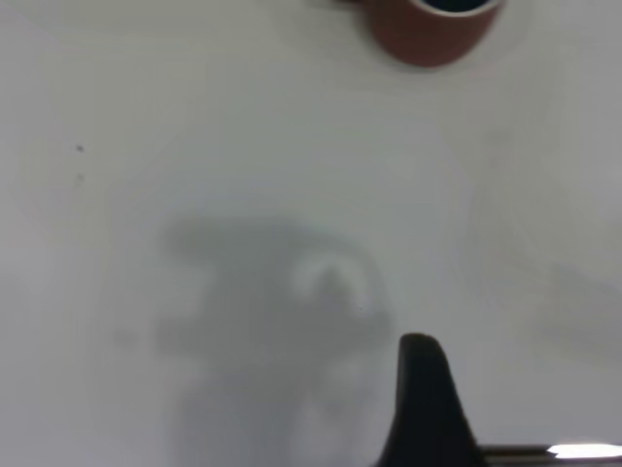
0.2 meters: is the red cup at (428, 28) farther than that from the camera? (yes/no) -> Yes
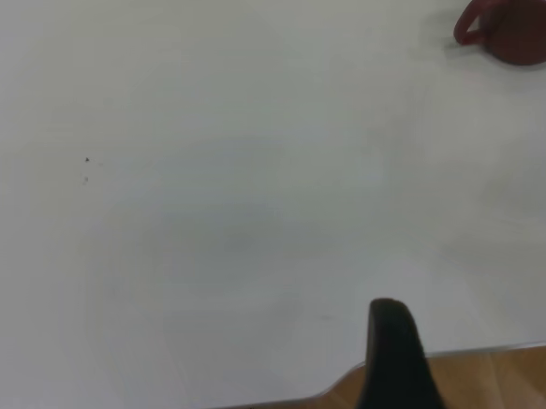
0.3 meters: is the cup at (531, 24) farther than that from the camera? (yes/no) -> Yes
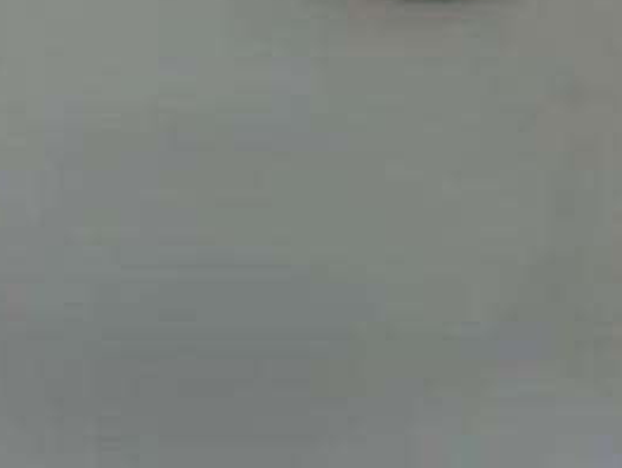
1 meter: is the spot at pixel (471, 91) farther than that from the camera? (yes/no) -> No
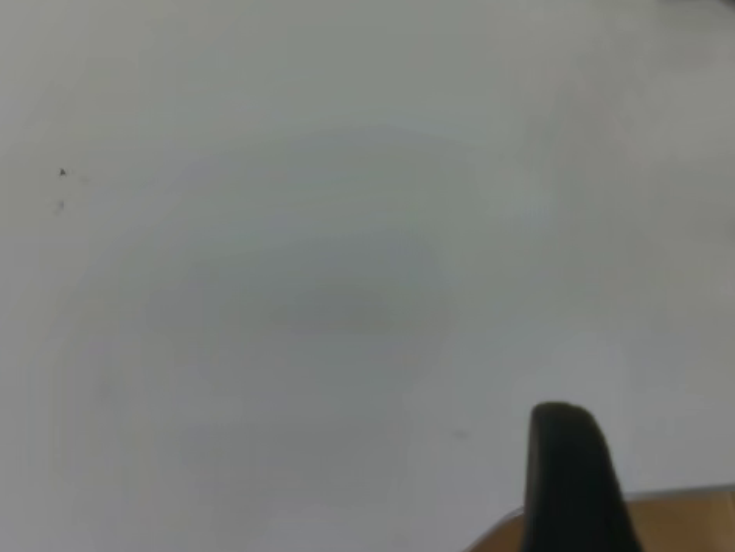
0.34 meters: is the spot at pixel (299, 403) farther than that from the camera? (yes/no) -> Yes
